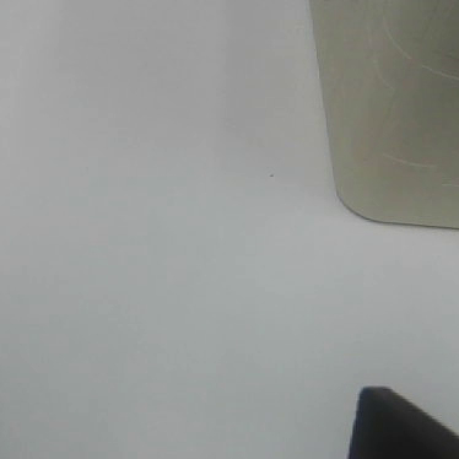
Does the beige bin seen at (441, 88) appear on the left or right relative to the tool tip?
It's right for the beige bin seen at (441, 88).
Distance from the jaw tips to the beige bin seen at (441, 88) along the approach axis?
23.4 centimetres.
